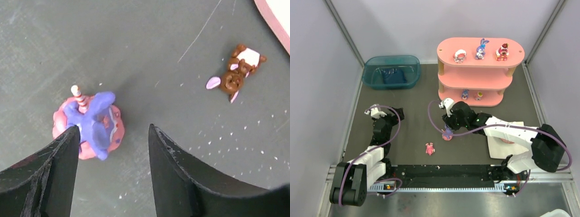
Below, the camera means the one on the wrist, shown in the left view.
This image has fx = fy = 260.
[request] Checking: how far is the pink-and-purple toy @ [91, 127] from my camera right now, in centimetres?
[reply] The camera is 17.4 cm from the pink-and-purple toy @ [91, 127].
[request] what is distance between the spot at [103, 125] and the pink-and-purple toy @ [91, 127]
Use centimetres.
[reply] approx 1.3 cm
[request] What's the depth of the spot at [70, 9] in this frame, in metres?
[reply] Around 0.234 m.
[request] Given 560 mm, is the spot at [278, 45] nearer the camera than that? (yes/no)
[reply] Yes
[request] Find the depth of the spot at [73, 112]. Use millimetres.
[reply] Maybe 209 mm.
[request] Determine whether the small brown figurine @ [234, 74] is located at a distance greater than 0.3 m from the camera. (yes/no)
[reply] No
